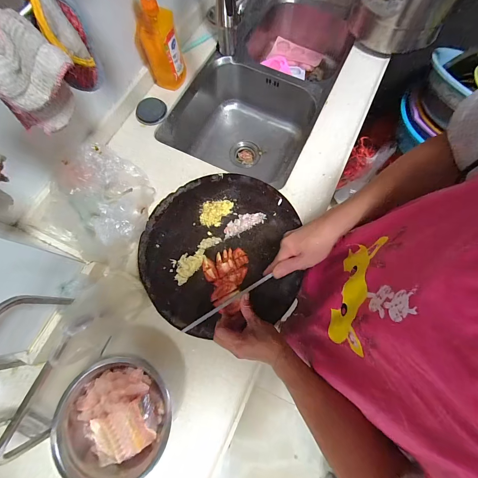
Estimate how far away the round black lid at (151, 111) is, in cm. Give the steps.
Opposite edges: (135, 112), (167, 112)
True size ≈ 8.9 cm
Apparent size = 167 − 135 = 32 px
Focal length ≈ 260 px
Distance = focal length × true size ÷ apparent size = 260 × 8.9 ÷ 32 = 72.3 cm
